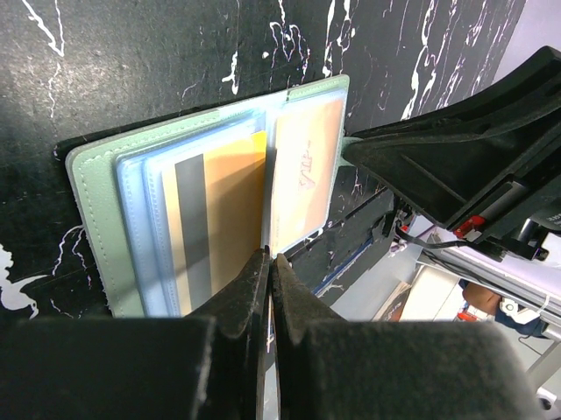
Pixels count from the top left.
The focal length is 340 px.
* **range to the spot at (65, 227):** 0.109 metres
* **camera depth of the spot at (484, 216):** 0.200 metres
* **dist the spot at (188, 124) to the spot at (484, 216):** 0.175 metres
* **range to the spot at (296, 288):** 0.097 metres
* **d(the spot at (65, 227), the spot at (296, 288)):** 0.076 metres
* **Euclidean the spot at (522, 266)–the spot at (526, 271):** 0.012 metres
